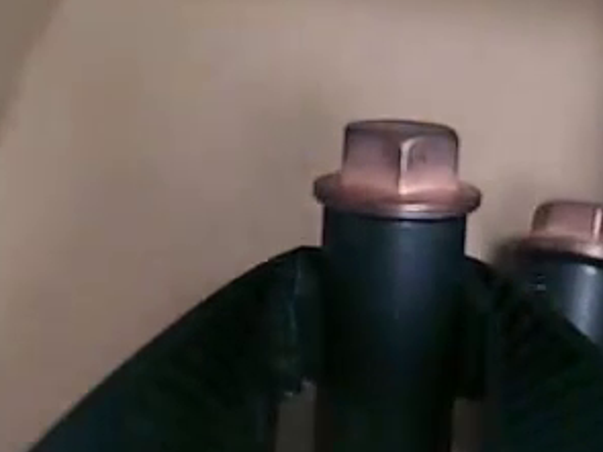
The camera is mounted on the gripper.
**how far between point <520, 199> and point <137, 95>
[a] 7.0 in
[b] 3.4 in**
[b]

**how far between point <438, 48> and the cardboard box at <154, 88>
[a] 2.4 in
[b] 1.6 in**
[a]

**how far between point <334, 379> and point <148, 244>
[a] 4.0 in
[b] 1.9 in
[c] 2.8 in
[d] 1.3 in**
[c]

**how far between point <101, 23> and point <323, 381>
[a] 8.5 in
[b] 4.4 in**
[b]

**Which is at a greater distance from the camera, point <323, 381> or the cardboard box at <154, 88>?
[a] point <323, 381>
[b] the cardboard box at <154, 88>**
[b]

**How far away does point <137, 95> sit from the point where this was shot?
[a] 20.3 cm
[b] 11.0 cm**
[a]

